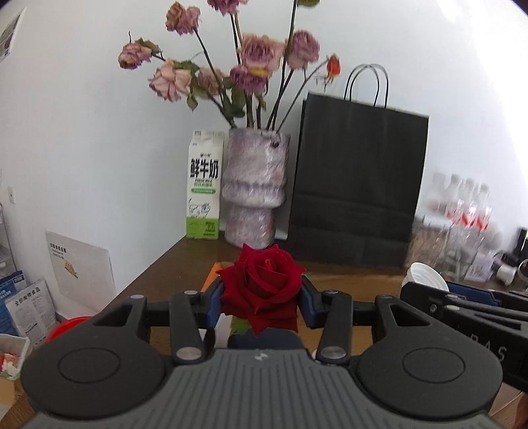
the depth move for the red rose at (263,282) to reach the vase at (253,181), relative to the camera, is farther
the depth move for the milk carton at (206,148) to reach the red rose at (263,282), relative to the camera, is closer
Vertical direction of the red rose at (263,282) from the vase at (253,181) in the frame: down
